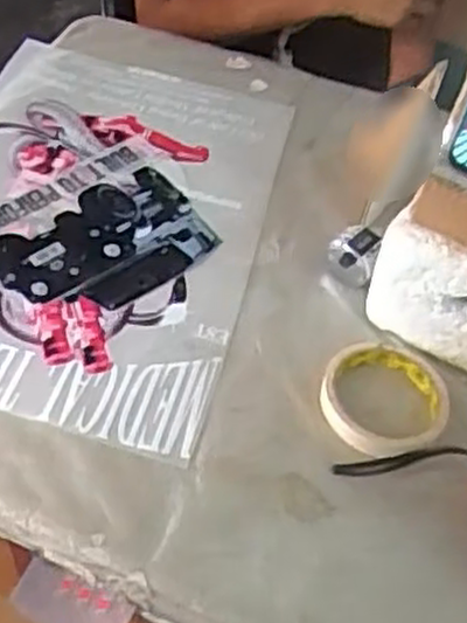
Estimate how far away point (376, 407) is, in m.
0.641
